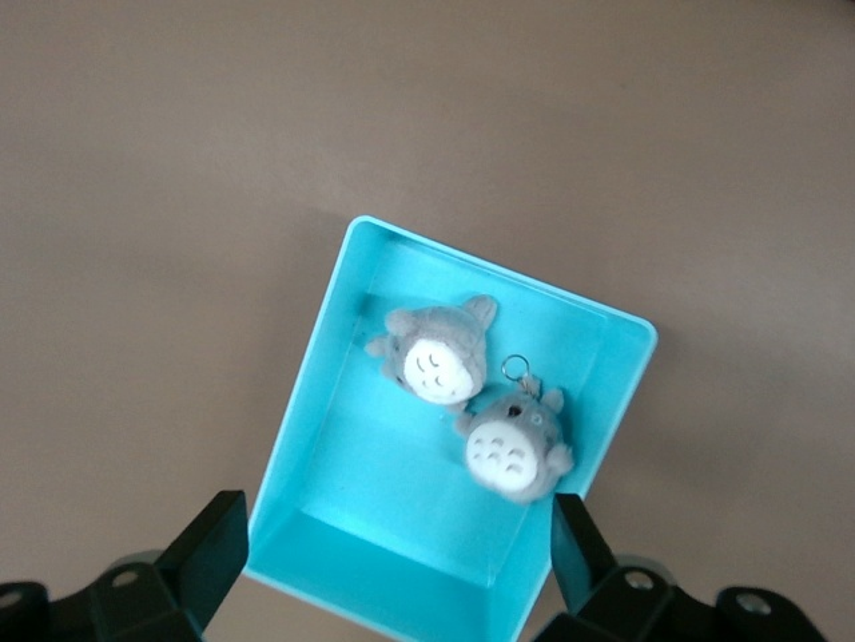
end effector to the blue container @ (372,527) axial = 35.5 centimeters
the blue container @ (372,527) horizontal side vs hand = left
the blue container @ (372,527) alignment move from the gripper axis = 5.2 centimeters to the left, 17.7 centimeters down
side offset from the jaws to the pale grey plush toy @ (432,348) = 1.0 centimeters to the right
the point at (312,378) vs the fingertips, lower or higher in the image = higher
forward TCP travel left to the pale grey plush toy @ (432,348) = 25.9 centimeters
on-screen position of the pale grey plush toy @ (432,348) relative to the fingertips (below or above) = above
